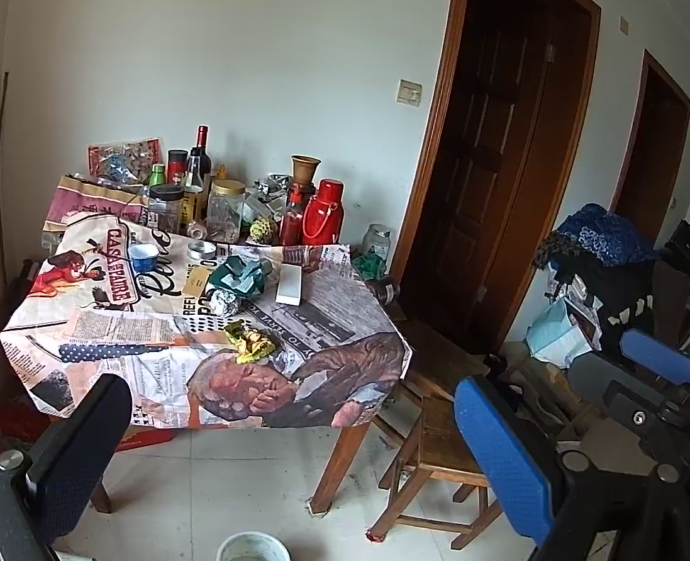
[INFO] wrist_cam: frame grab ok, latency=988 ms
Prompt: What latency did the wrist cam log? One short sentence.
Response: The wrist cam logged a latency of 988 ms.

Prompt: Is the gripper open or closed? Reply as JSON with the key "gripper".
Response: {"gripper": "open"}

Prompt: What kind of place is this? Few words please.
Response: Cluttered room in a home

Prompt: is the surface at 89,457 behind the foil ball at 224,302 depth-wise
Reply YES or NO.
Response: NO

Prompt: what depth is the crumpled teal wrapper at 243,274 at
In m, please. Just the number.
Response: 0.753

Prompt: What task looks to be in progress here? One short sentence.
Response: It looks like crumpled wrappers and other litter are being cleared up.

